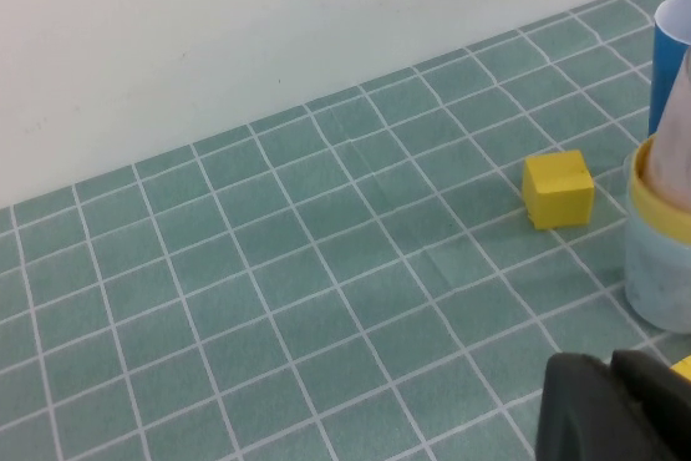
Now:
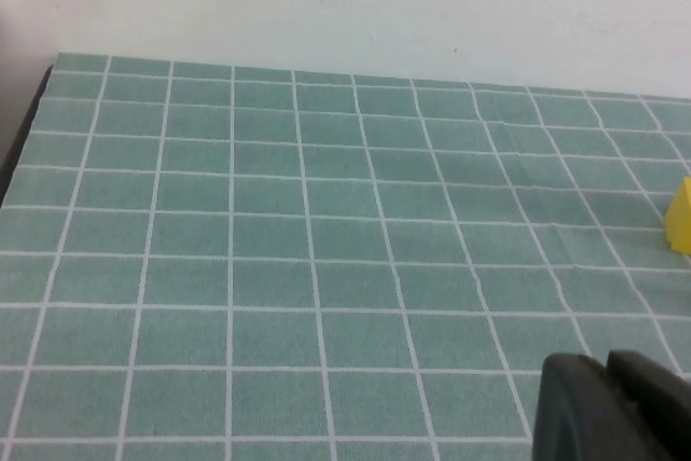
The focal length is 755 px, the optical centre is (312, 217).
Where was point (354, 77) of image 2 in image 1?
[194, 147]
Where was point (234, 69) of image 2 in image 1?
[75, 188]
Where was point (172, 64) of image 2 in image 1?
[12, 210]
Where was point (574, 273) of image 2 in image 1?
[456, 299]
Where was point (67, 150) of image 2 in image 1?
out of view
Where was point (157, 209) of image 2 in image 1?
[54, 403]
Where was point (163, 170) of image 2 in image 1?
[45, 350]
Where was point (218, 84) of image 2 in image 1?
[65, 215]
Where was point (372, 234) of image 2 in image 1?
[265, 337]
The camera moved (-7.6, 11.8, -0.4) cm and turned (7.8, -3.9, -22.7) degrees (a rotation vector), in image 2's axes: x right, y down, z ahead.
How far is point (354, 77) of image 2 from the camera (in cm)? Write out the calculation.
Match in image 1: (194, 147)
Lens distortion: small
Corrected for the turn = (194, 147) rotated by (-7.8, 3.9, 22.7) degrees = (261, 218)
Shift in y = 218 - 77 = 141 px
Pixels from centre = 218 - 217 = 1 px
Depth = (focal length · move down - pixels from centre · move ahead) / shift = (755 · 11.8 - 1 · (-0.4)) / 141 = (8909 - (-0.4)) / 141 = 8909.4 / 141 = 63.2 cm
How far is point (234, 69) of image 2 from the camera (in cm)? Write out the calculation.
Match in image 1: (75, 188)
Lens distortion: small
Corrected for the turn = (75, 188) rotated by (-7.8, 3.9, 22.7) degrees = (139, 210)
Shift in y = 210 - 69 = 141 px
Pixels from centre = 210 - 217 = -7 px
Depth = (focal length · move down - pixels from centre · move ahead) / shift = (755 · 11.8 - (-7) · (-0.4)) / 141 = (8909 - 2.8) / 141 = 8906.2 / 141 = 63.2 cm
